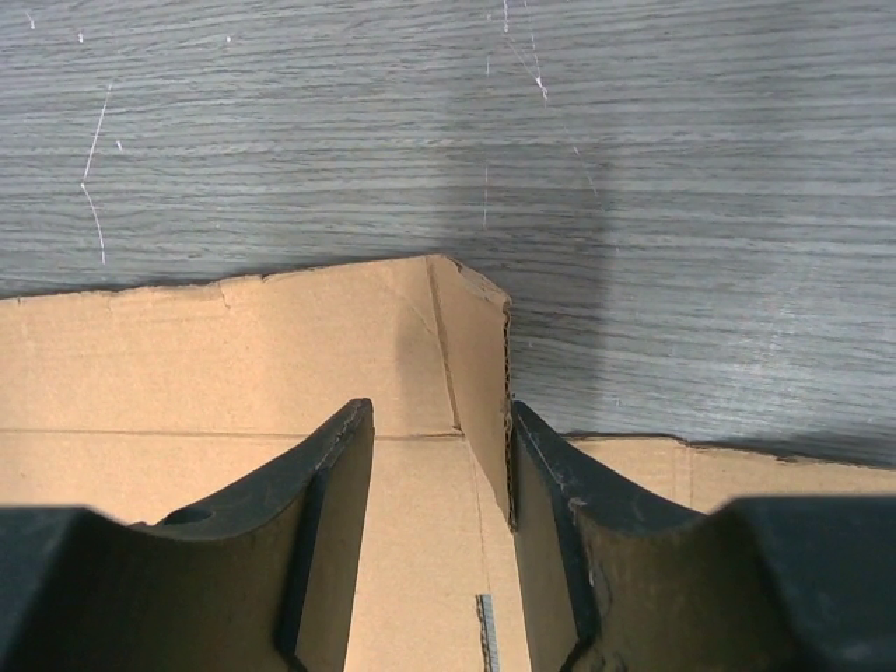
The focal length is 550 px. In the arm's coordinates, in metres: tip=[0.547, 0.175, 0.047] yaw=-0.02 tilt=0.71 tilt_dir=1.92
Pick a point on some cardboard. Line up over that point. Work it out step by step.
Cardboard: at (144, 398)
Going straight down, the gripper lands at: (455, 384)
Gap right in the picture: about -0.128 m
Gap up in the picture: about -0.019 m
Picture right, in the arm's axes = (cos(yaw), sin(yaw)) = (cos(-0.02), sin(-0.02)) = (1.000, -0.020)
Picture up, in the arm's axes = (-sin(yaw), cos(yaw)) = (0.020, 1.000)
Move = gap right * picture right + gap up * picture up = -0.128 * (1.000, -0.020) + (-0.019) * (0.020, 1.000) = (-0.128, -0.016) m
Target = tip + move = (0.547, 0.175) + (-0.128, -0.016) = (0.419, 0.159) m
Length of the move = sqrt((-0.128)^2 + (-0.016)^2) = 0.129 m
Already lined up (within 0.02 m)? 0.129 >= 0.02, so no
